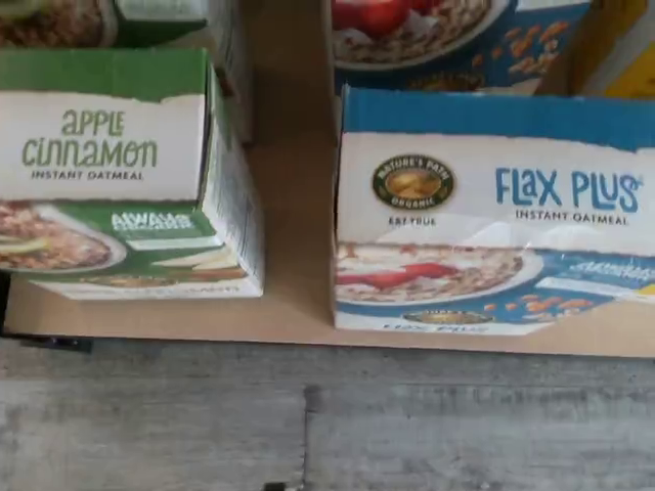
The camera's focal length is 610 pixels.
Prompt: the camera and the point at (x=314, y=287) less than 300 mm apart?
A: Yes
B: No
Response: B

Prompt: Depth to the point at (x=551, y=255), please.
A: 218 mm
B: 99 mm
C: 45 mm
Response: A

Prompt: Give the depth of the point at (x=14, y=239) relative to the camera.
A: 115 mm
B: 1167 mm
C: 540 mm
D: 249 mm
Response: D

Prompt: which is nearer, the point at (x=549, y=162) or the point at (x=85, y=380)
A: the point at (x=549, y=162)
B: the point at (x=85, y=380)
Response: A

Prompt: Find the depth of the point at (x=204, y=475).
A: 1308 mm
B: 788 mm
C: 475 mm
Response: C

